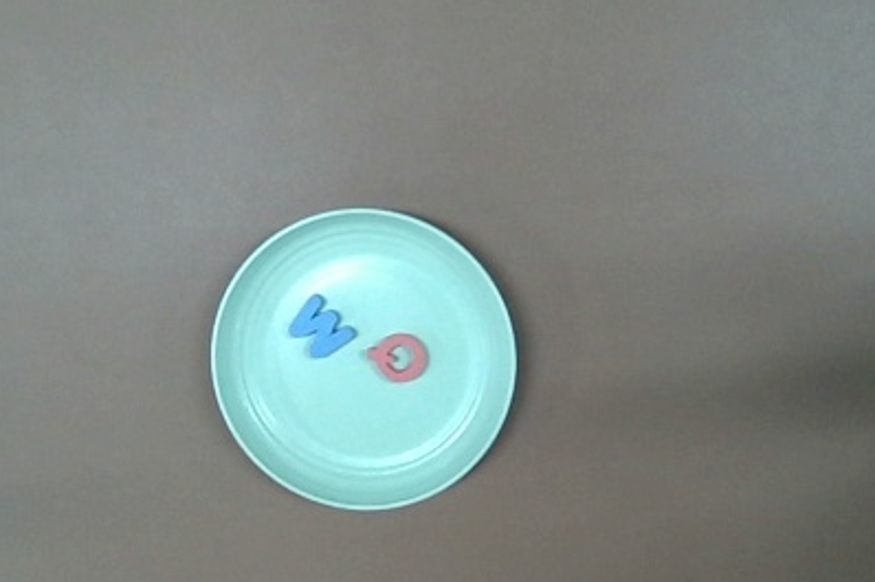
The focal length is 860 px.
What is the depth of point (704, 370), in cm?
57.3
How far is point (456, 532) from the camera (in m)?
0.602
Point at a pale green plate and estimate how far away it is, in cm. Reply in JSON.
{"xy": [366, 440], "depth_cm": 58.5}
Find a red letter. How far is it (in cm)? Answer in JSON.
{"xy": [399, 361], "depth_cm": 57.4}
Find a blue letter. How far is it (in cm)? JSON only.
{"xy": [324, 328], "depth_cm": 57.2}
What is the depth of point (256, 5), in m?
0.549
